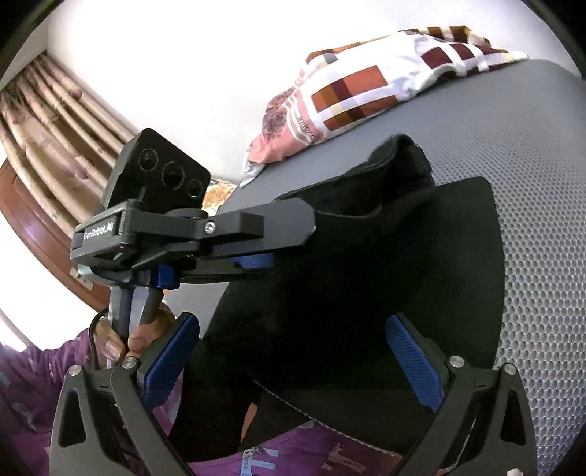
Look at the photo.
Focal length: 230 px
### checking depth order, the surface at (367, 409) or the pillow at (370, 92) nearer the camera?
the surface at (367, 409)

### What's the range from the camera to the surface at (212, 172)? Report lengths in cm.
~109.4 cm

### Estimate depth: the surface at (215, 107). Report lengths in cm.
~72.4 cm

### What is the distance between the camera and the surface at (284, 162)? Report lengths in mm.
~630 mm

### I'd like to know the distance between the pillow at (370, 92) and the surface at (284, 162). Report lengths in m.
~0.340 m

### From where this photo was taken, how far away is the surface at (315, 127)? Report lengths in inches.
~17.8 in

